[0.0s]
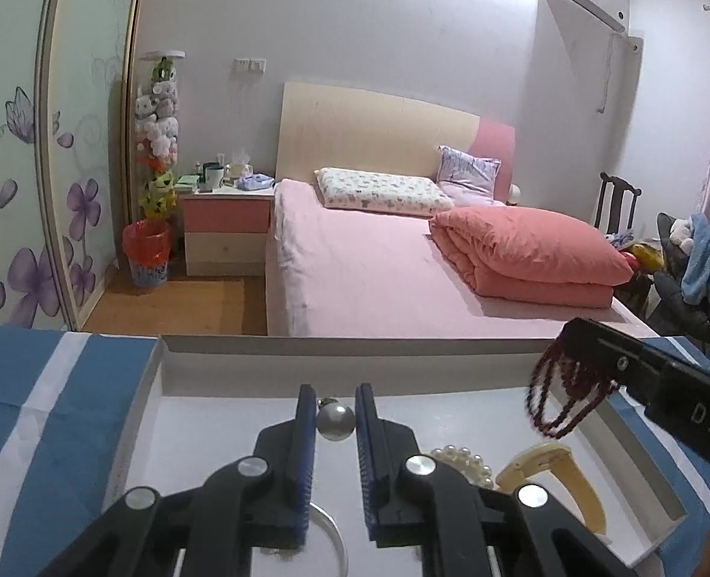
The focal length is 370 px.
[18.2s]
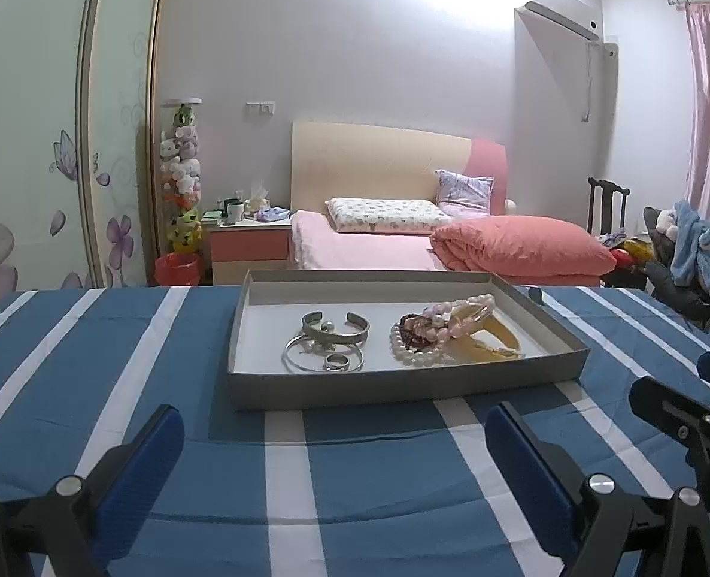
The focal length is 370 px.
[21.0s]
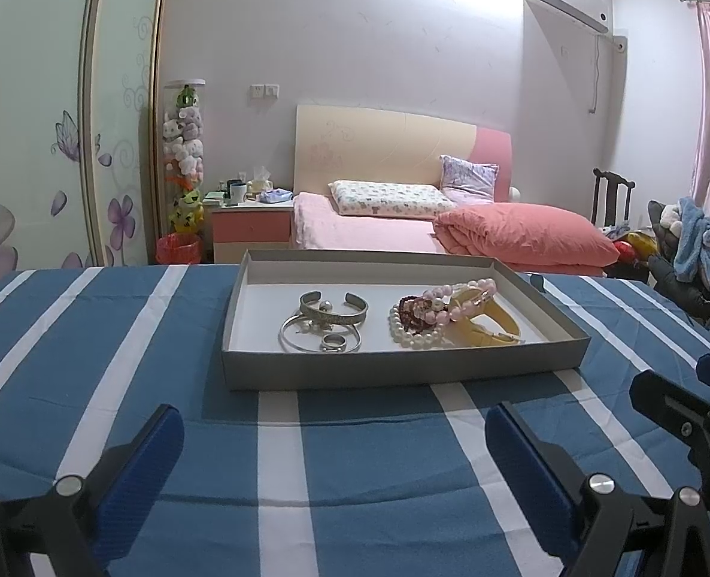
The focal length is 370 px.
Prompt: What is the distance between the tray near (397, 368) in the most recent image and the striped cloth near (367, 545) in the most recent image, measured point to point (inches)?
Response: Around 5.2 inches.

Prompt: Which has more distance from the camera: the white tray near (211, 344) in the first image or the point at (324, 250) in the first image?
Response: Farther: the point at (324, 250) in the first image

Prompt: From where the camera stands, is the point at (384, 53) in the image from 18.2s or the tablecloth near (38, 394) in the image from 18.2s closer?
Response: I'd say the tablecloth near (38, 394) in the image from 18.2s.

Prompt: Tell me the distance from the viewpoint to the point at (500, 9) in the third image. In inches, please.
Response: I'd say 76.3 inches.

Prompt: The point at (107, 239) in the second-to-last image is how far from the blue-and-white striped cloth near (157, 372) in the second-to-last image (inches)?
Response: I'd say 59.6 inches.

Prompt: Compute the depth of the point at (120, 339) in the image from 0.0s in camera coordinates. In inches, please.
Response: 10.1 inches from the camera.

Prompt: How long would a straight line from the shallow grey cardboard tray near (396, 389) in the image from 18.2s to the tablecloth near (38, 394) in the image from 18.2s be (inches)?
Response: Roughly 12.1 inches.

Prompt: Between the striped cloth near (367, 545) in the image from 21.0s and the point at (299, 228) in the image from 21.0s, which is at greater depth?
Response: The point at (299, 228) in the image from 21.0s is deeper.

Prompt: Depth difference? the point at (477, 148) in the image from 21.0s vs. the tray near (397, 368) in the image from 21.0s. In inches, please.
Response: by 78.9 inches

